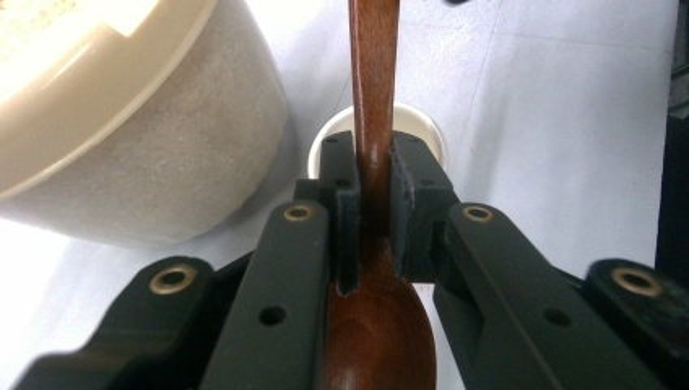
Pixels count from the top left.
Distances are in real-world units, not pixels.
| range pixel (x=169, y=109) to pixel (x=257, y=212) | 11 cm |
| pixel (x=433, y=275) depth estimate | 9 cm |
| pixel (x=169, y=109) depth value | 14 cm |
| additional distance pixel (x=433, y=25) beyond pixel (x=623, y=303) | 21 cm |
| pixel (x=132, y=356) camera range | 5 cm |
